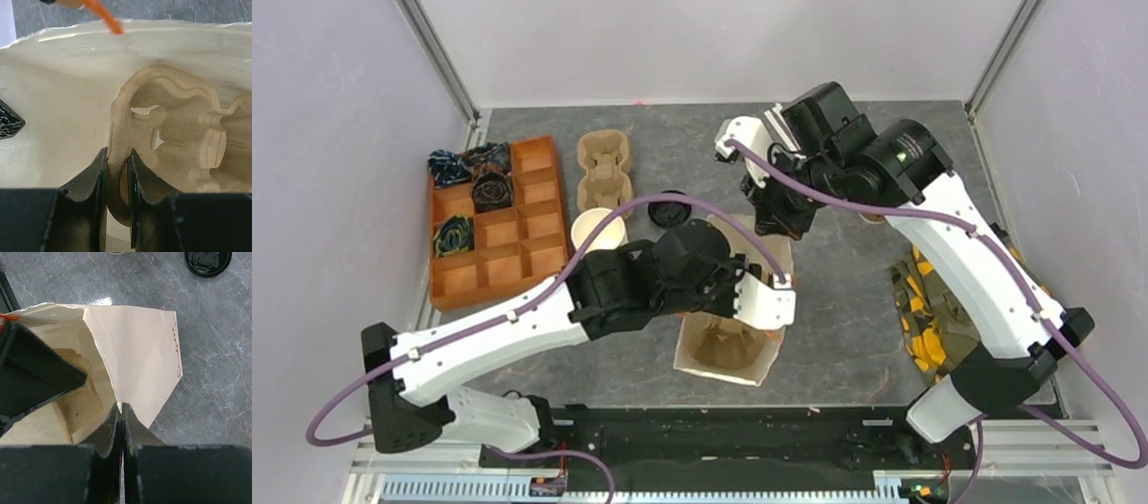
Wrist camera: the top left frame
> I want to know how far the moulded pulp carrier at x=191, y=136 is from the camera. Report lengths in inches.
6.8
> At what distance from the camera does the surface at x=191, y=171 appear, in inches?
6.9
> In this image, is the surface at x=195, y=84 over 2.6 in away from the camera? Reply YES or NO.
YES.
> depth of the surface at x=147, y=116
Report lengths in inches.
7.0
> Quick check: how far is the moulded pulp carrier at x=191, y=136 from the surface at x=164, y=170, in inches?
1.5
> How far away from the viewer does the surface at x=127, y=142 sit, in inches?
4.8
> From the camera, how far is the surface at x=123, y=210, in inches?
4.8
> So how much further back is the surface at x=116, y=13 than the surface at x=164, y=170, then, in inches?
9.4
